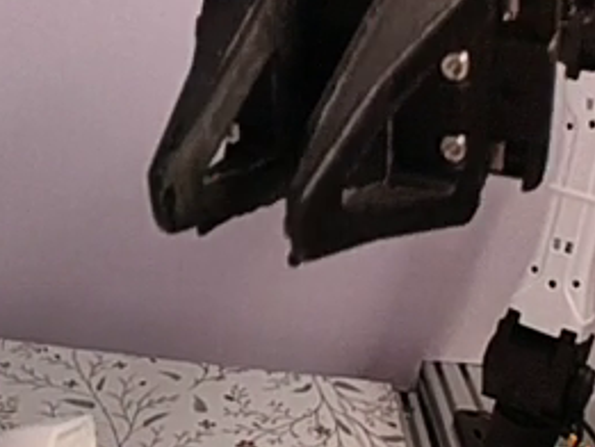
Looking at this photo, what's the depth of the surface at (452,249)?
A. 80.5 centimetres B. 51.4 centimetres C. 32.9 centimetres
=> A
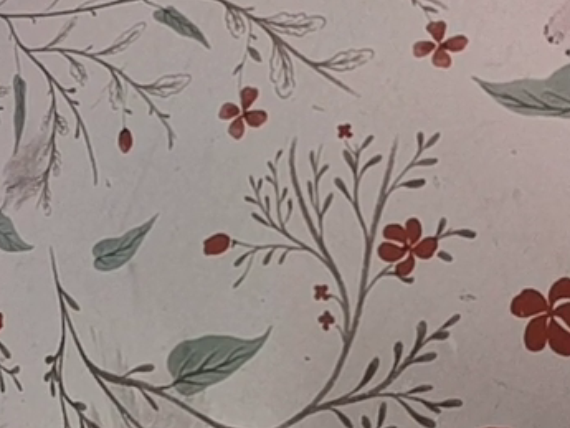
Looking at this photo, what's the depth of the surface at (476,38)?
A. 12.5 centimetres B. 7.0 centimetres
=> A
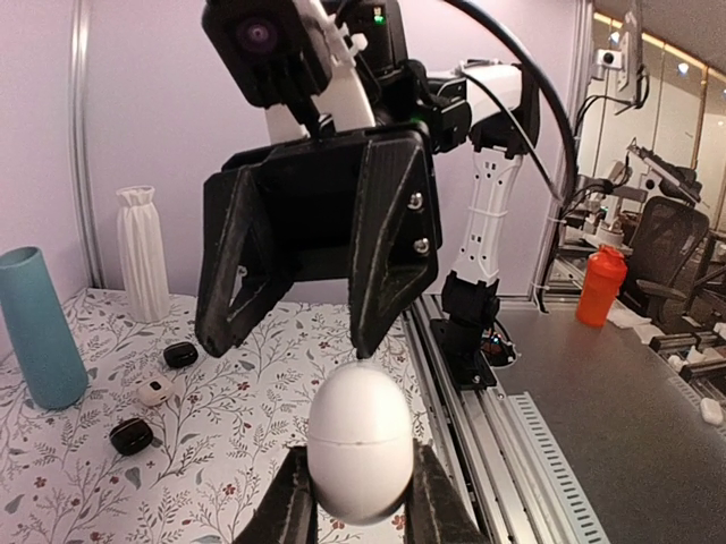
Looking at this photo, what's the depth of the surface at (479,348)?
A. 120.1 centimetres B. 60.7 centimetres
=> B
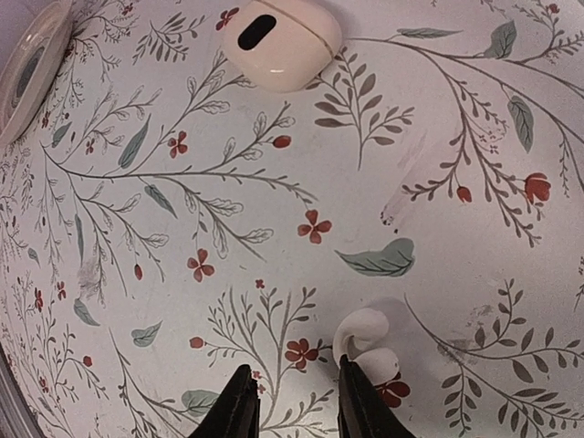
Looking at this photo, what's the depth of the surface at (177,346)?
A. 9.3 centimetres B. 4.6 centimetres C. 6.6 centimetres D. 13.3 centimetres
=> D
